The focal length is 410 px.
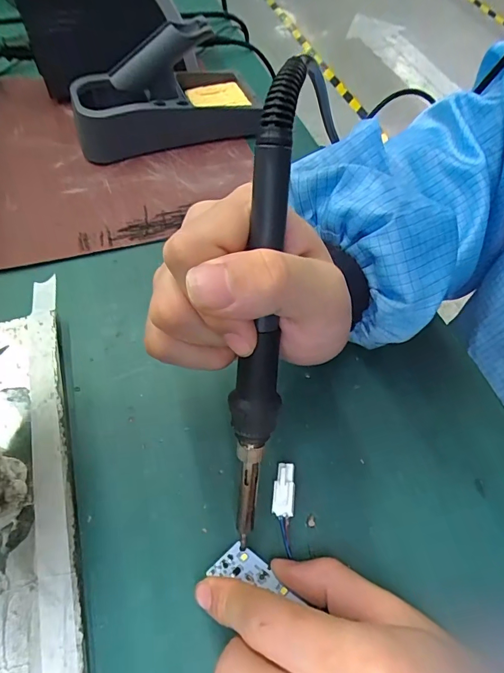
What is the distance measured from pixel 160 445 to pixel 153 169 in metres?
0.258

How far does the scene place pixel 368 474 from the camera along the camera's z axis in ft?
0.772

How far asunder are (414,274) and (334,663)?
16.3 centimetres

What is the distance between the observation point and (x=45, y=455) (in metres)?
0.229

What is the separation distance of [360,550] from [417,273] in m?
0.144

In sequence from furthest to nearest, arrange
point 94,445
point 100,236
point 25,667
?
point 100,236, point 94,445, point 25,667

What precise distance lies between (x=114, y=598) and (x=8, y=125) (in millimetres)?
445

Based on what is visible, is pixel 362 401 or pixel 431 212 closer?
pixel 431 212

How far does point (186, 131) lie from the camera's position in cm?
38.5

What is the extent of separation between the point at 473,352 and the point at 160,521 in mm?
277

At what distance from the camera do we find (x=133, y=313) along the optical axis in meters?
0.290

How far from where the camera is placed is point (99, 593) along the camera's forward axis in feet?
0.649

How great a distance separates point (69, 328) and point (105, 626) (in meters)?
0.174

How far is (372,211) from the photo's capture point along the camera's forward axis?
0.202 metres

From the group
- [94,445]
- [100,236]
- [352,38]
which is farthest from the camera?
[352,38]

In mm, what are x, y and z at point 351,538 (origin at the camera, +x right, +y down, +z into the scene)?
(52, 105, 216)

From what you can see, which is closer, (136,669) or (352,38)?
(136,669)

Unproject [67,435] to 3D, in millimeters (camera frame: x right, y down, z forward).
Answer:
(-105, 56, 235)

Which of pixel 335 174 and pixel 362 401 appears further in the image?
pixel 362 401

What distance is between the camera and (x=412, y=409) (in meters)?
0.254

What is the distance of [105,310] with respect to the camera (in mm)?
291

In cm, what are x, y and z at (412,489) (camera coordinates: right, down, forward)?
(9.0, 8.6, 23.2)

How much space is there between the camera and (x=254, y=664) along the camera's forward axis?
0.150 metres
